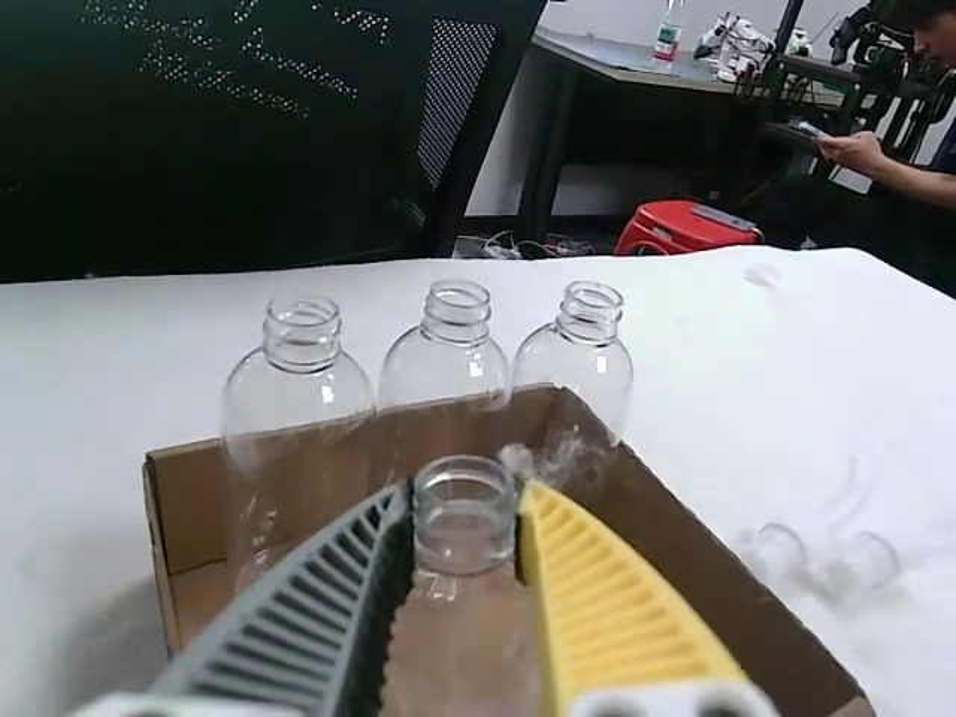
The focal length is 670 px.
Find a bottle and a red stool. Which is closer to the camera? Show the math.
Bottle: pixel (445, 365), depth ≈ 21.1 cm
Red stool: pixel (672, 224), depth ≈ 163.9 cm
Compare the depths: 21.1 < 163.9
Closer: bottle
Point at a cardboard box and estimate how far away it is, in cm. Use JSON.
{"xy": [781, 656], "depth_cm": 21.2}
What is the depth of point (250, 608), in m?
0.089
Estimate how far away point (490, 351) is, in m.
0.214
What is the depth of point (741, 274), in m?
0.577
